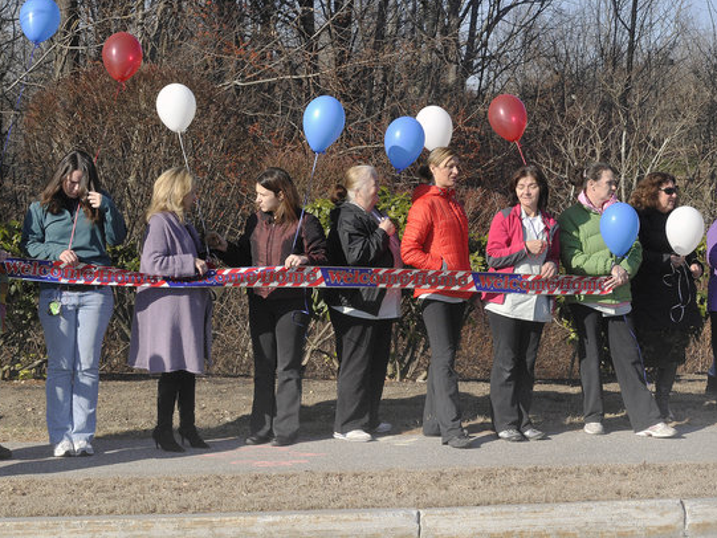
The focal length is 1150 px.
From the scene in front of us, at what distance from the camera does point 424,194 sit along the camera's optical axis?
7839mm

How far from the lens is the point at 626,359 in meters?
7.97

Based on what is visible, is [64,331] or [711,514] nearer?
[711,514]

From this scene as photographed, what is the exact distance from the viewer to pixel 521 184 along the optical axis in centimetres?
785

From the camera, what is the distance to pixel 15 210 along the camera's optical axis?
13.7m

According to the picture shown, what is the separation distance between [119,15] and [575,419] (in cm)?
973

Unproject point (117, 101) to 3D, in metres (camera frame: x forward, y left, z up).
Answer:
(11.31, 2.33, 1.62)

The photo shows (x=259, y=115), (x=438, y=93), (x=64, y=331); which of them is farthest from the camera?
(x=438, y=93)

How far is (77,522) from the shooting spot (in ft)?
18.0

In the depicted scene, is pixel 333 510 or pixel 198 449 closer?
pixel 333 510

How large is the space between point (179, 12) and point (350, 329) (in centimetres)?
983

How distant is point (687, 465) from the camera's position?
22.5ft

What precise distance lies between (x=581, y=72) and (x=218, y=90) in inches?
689

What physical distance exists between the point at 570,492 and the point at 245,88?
11.9 m

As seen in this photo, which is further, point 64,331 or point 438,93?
point 438,93

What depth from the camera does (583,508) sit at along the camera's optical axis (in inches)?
228

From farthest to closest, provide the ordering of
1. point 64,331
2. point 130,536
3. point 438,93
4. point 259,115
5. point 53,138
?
point 438,93 → point 259,115 → point 53,138 → point 64,331 → point 130,536

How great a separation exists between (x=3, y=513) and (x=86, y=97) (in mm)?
6462

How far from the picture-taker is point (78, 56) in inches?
633

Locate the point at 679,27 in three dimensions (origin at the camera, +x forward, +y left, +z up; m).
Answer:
(31.39, -8.82, 6.66)

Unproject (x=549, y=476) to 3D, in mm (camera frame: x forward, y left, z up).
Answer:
(6555, -1093, -1189)

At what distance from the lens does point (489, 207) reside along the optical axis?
14.4 m

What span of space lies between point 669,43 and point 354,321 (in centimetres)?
2542
